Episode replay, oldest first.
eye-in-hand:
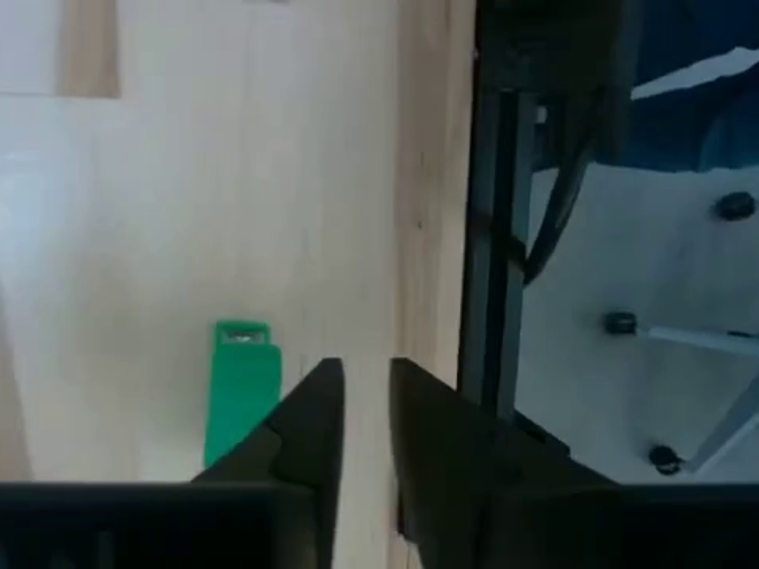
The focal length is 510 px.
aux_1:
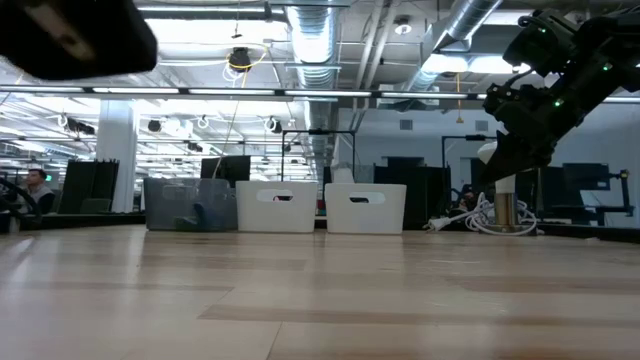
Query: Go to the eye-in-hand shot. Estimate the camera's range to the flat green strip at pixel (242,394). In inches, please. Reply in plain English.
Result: Around 5 in.
